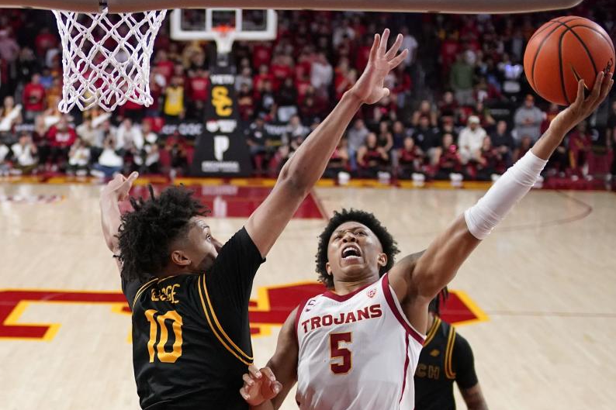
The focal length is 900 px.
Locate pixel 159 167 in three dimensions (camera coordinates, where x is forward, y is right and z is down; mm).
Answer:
(16905, -2766, -693)

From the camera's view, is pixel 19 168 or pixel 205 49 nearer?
pixel 19 168

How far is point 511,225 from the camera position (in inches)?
491

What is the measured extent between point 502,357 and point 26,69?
14.7 meters

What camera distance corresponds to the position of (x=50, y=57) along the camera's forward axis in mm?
19082

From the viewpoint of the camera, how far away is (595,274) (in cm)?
964

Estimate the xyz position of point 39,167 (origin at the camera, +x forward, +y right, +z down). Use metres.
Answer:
(17.08, -5.03, -0.71)

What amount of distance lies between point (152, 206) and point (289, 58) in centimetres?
1620

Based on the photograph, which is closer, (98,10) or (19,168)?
(98,10)

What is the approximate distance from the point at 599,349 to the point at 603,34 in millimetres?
4439

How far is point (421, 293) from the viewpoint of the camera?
2961 millimetres

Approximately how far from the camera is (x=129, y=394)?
5988mm

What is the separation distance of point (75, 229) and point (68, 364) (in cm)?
521

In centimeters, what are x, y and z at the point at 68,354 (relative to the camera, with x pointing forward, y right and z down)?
(679, -179, 112)

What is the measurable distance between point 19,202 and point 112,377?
778 centimetres

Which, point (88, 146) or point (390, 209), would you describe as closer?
point (390, 209)

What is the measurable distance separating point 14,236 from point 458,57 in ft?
37.2

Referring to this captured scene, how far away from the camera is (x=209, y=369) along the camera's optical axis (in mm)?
2835

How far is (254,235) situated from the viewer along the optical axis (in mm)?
2812

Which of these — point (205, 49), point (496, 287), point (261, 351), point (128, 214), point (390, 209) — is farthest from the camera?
point (205, 49)

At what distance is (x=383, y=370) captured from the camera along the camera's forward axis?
3003 mm

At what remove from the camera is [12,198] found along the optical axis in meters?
13.9

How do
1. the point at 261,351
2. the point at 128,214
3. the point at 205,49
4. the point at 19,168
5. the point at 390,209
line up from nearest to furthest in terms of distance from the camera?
the point at 128,214
the point at 261,351
the point at 390,209
the point at 19,168
the point at 205,49
